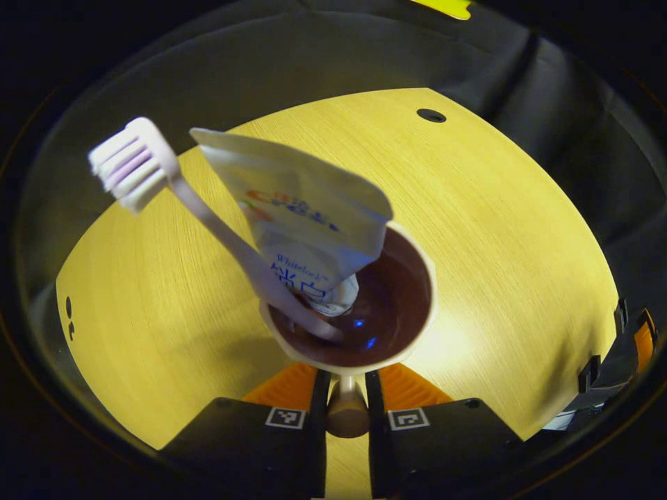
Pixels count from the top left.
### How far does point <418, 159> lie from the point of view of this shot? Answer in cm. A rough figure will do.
28 centimeters.

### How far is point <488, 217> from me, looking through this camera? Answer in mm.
Roughly 241 millimeters from the viewpoint.

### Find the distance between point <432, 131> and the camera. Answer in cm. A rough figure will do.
It's 30 centimeters away.

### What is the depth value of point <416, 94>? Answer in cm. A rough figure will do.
Roughly 35 centimeters from the viewpoint.

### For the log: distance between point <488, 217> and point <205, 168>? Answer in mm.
412 millimeters or so.

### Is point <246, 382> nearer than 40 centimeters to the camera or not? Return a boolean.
True

